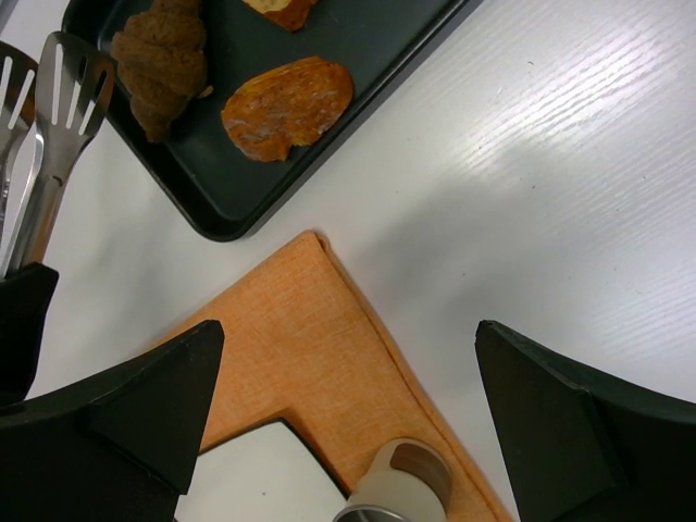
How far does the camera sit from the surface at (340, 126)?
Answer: 0.295 metres
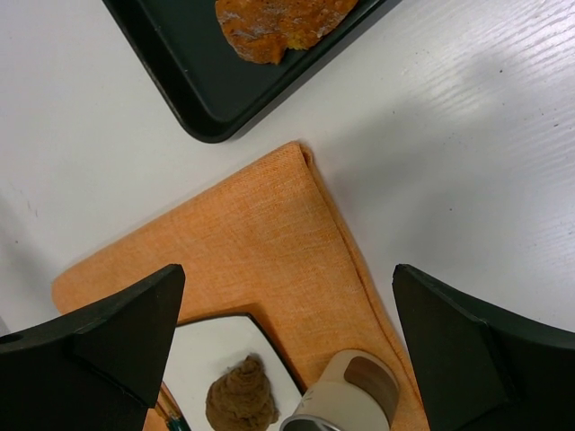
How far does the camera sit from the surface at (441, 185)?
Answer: 0.236 metres
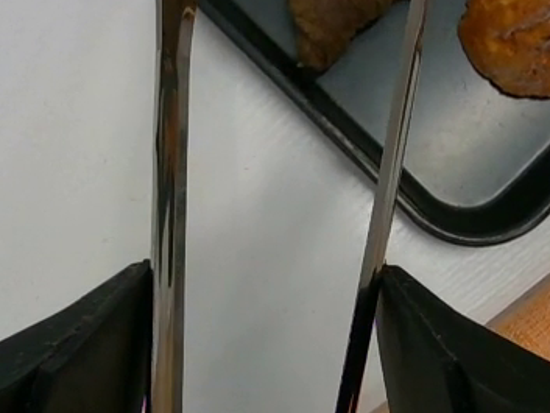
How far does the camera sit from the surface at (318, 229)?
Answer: 0.280 metres
